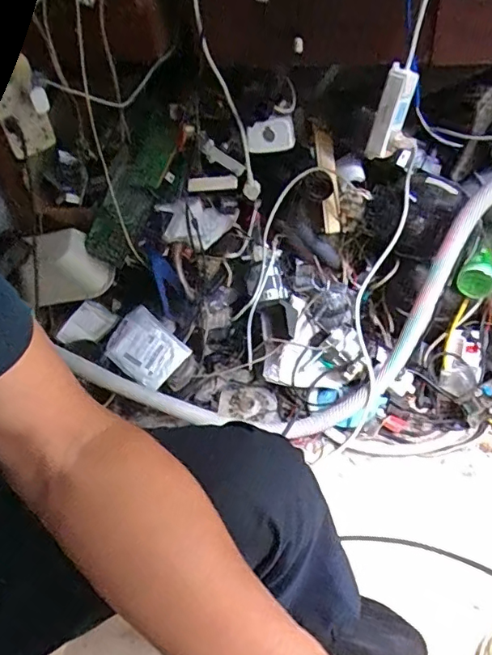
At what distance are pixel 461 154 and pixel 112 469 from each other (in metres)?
0.99

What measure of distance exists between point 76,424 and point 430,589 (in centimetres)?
70.9

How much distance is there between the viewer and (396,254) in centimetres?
106.5

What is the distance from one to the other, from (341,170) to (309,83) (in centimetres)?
22.0

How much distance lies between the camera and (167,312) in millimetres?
1084

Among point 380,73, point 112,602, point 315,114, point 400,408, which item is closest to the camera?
point 112,602

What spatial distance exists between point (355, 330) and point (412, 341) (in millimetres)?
122

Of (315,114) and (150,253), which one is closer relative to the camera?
(150,253)

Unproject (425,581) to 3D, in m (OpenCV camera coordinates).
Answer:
(0.285, 0.405, 0.825)

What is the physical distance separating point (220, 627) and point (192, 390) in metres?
0.78

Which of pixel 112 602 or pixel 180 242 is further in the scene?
pixel 180 242

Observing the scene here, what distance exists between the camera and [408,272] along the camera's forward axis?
1.06 metres

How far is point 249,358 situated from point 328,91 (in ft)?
1.87

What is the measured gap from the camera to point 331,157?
106.1 centimetres

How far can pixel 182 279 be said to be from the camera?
1048 mm

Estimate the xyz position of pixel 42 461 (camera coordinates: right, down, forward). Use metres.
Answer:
(-0.131, 0.087, 0.335)

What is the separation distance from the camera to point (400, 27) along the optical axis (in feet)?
2.75

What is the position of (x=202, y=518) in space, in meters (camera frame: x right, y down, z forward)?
(-0.028, 0.125, 0.338)

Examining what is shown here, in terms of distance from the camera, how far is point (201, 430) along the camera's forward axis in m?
0.44

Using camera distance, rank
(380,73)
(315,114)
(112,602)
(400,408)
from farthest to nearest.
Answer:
1. (315,114)
2. (400,408)
3. (380,73)
4. (112,602)

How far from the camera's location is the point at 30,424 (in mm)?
324

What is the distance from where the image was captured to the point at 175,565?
31.3 centimetres

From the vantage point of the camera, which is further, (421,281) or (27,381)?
(421,281)
